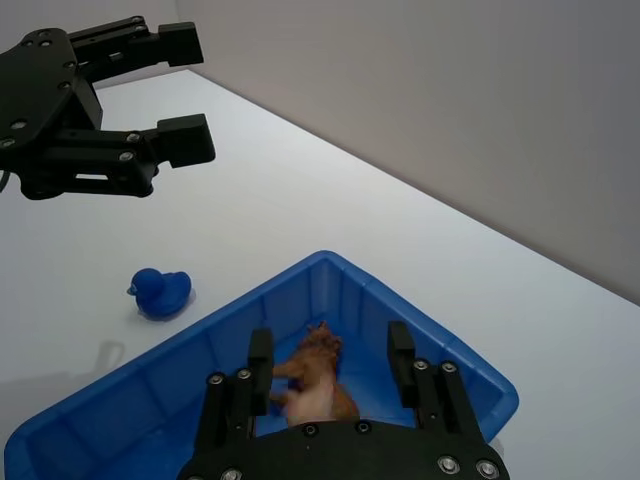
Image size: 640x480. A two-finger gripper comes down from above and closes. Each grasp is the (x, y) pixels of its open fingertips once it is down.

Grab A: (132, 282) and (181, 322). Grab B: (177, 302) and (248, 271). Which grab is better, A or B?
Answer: A

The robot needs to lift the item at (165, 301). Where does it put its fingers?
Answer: [[120, 311], [204, 280]]

